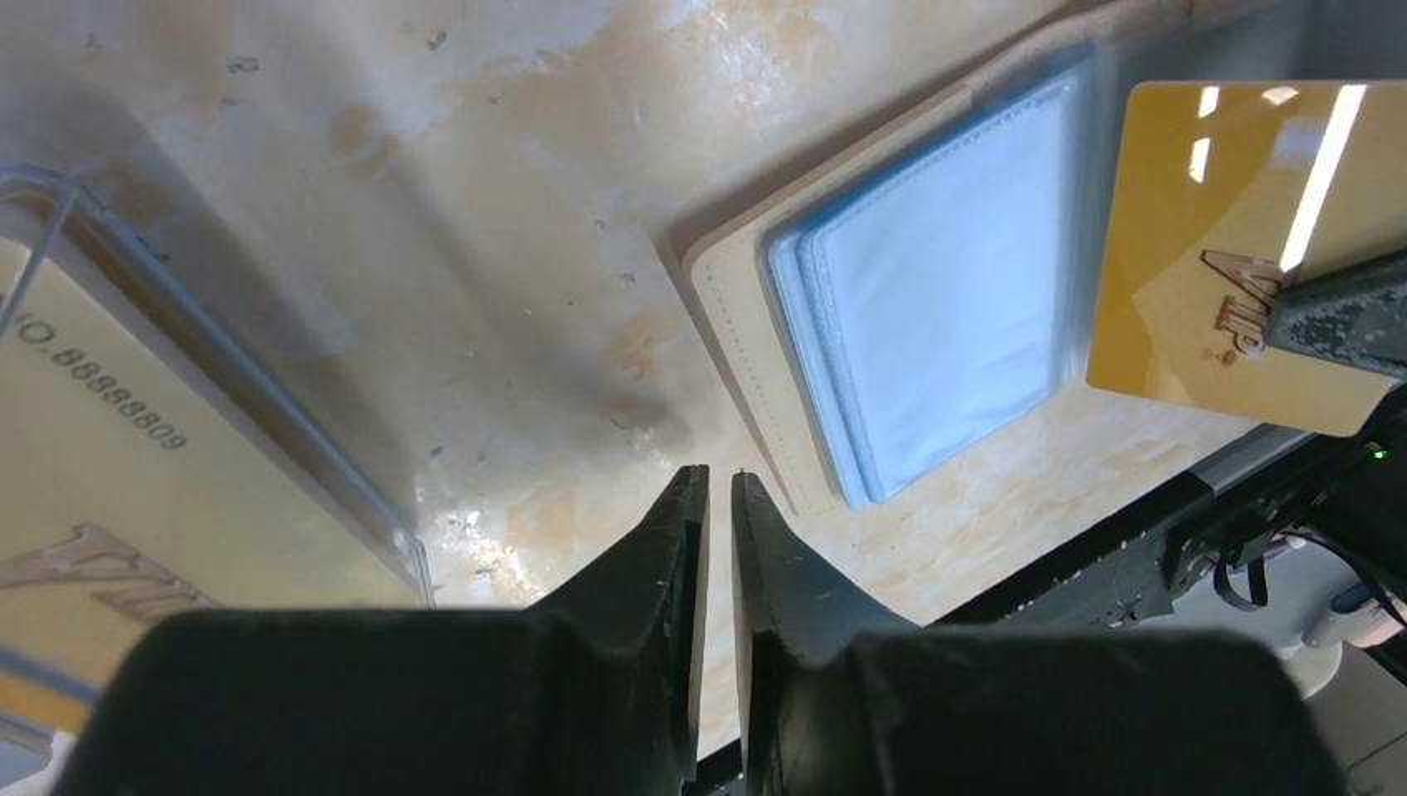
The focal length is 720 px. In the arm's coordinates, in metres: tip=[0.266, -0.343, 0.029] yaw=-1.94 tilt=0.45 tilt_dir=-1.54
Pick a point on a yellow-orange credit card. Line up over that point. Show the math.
Yellow-orange credit card: at (1263, 165)
Spot straight below the gripper: (688, 446)
Offset right in the picture ≈ 0.097 m
Offset up in the picture ≈ 0.063 m
Picture right, in the arm's axes = (cos(yaw), sin(yaw)) = (cos(-1.94), sin(-1.94)) = (-0.361, -0.933)
Picture up, in the arm's axes = (-sin(yaw), cos(yaw)) = (0.933, -0.361)
Move = offset right × picture right + offset up × picture up = 0.097 × (-0.361, -0.933) + 0.063 × (0.933, -0.361) = (0.024, -0.113) m
Goal = tip + move = (0.266, -0.343) + (0.024, -0.113) = (0.290, -0.456) m
Distance to move = √(0.024² + (-0.113)²) = 0.116 m
Lined up before moving (within 0.02 m)? 0.116 ≥ 0.02, so no
